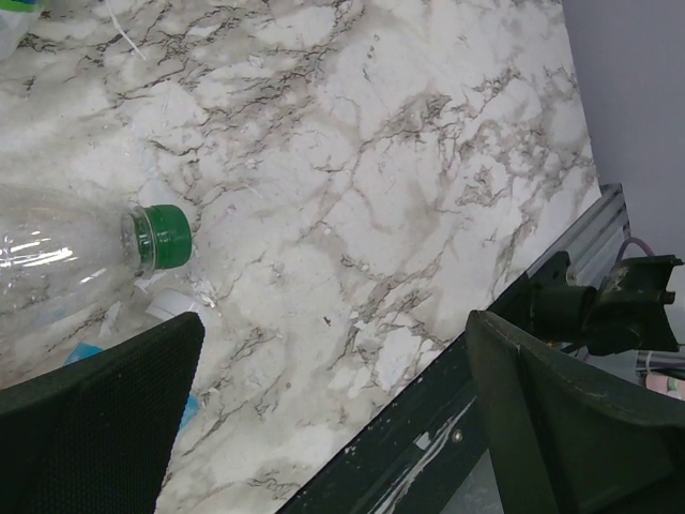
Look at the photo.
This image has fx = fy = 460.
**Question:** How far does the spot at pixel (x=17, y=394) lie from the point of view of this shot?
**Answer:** 8.3 centimetres

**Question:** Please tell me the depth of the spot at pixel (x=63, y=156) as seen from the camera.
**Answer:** 23.5 centimetres

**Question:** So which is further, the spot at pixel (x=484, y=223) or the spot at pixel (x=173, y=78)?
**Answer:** The spot at pixel (x=484, y=223)

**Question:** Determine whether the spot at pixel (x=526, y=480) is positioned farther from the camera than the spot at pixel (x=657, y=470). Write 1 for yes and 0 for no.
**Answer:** 1

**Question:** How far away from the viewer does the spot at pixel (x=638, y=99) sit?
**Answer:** 62.2 centimetres

